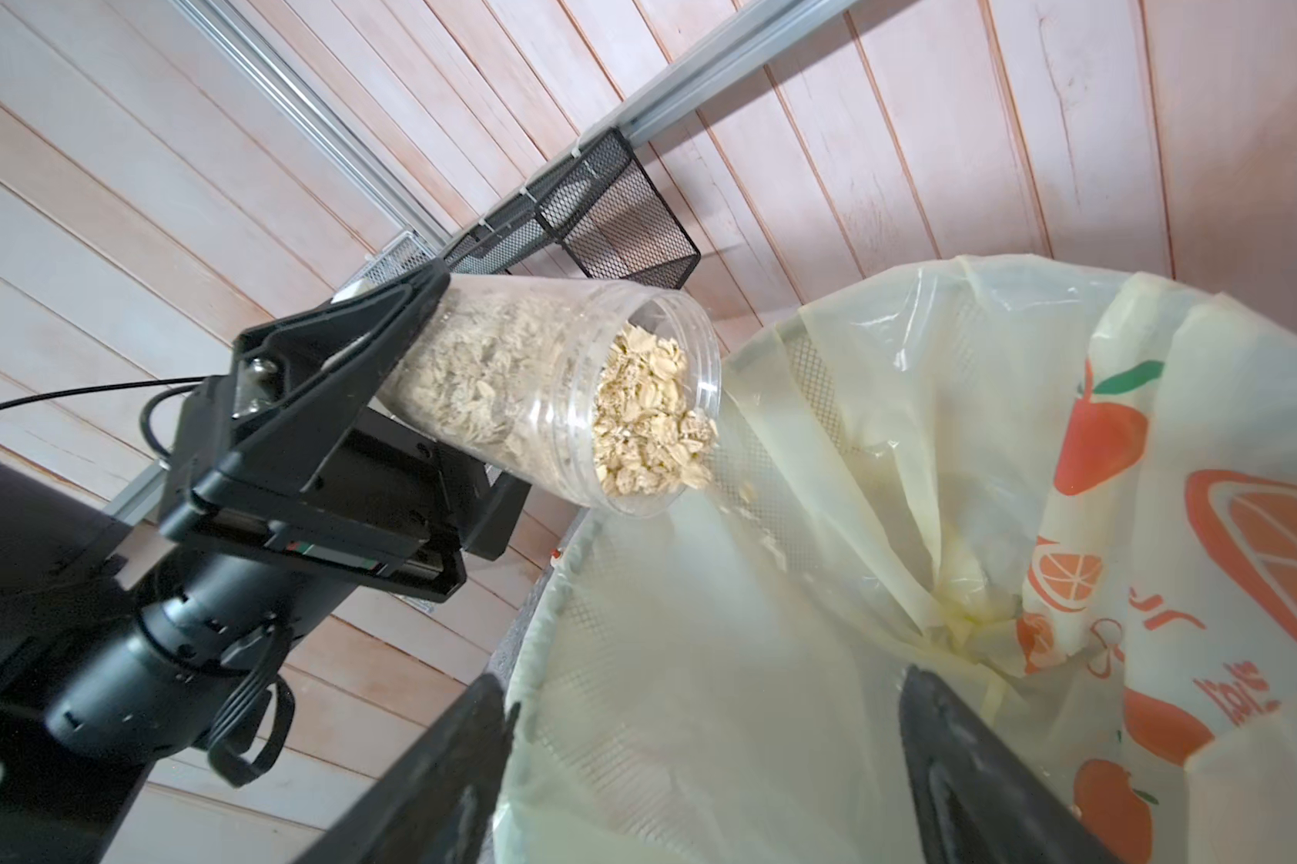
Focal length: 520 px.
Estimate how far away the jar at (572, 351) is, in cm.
14.5
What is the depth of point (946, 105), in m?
0.36
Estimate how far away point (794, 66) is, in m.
0.38
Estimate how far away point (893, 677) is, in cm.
31.9
